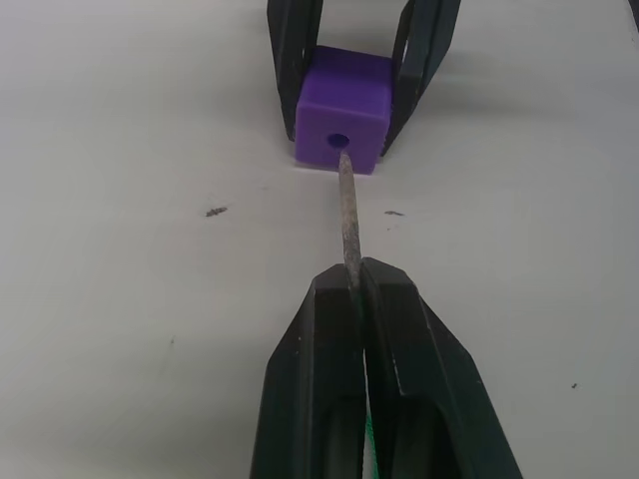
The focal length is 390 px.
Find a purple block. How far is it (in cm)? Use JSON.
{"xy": [346, 92], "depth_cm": 12.8}
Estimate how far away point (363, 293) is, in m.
0.083
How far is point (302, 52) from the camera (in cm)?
12.5
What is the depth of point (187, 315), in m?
0.116
